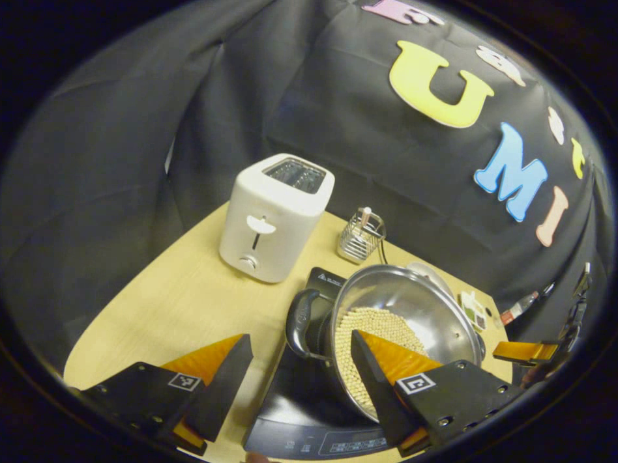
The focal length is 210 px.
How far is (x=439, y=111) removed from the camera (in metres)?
0.40

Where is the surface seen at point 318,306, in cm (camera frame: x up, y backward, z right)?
(-11.8, -27.2, 1.4)

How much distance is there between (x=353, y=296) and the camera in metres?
0.26

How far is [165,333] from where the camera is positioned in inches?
7.25

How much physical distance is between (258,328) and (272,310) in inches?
1.68

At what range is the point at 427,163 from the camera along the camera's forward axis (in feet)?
1.69

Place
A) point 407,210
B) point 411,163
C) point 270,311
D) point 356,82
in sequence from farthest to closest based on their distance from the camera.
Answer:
point 407,210, point 411,163, point 356,82, point 270,311

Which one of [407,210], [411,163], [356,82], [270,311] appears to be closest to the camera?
[270,311]

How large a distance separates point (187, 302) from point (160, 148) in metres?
0.52

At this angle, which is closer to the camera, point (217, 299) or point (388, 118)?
point (217, 299)

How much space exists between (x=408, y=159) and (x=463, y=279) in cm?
64.0

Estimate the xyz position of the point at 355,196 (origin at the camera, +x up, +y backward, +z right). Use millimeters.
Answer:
(118, -606, 140)

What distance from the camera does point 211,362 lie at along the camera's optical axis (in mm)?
88

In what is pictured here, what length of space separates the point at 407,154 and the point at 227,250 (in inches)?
21.30

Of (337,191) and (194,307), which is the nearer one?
(194,307)

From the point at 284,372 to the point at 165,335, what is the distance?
0.511 feet

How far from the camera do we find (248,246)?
27.5 cm

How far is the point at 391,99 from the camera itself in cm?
42.1

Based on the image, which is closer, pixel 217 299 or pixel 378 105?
pixel 217 299

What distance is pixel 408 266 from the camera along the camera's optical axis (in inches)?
20.06

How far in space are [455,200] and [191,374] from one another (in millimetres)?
754

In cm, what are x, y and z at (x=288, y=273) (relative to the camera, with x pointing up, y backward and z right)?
(-7.4, -31.9, -3.2)

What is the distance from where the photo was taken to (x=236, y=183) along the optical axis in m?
0.24
